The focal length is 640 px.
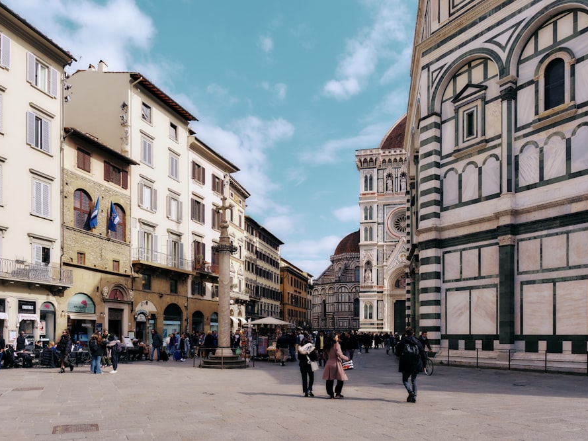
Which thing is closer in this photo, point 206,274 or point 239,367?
point 239,367

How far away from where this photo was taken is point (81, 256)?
33892mm

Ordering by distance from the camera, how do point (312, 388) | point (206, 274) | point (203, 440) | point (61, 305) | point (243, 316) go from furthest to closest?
point (243, 316), point (206, 274), point (61, 305), point (312, 388), point (203, 440)

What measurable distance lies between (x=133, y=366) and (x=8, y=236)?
27.1 ft

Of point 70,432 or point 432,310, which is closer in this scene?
point 70,432

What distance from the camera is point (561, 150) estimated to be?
22.7 metres

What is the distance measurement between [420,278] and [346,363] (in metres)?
14.2

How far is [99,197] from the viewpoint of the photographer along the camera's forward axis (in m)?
35.4

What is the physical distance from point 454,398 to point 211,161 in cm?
3958

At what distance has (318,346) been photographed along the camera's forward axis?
98.1ft

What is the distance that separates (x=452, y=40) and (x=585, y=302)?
12683mm

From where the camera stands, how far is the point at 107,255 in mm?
36128

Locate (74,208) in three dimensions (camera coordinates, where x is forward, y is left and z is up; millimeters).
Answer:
(33730, 11626, 630)

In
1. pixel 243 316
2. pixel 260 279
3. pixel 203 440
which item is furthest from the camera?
pixel 260 279

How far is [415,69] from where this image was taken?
3339 centimetres

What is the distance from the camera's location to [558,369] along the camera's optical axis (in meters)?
21.6

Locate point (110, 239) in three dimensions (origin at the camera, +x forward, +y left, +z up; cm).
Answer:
(3650, 1049, -110)

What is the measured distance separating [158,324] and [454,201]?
73.5 ft

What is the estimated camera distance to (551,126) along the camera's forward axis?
911 inches

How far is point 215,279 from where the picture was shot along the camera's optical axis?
50.7m

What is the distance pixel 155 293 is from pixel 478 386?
1084 inches

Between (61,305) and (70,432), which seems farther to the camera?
(61,305)

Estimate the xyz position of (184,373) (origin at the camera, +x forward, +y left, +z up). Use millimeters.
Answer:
(23077, 3964, -5538)
